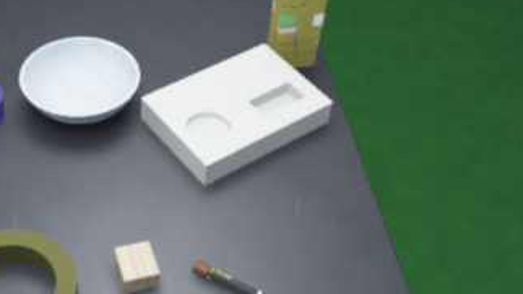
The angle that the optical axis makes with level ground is 46 degrees.
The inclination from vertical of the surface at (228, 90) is 90 degrees.
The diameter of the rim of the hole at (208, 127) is 4.2 cm.
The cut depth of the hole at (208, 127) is 0.8 cm.
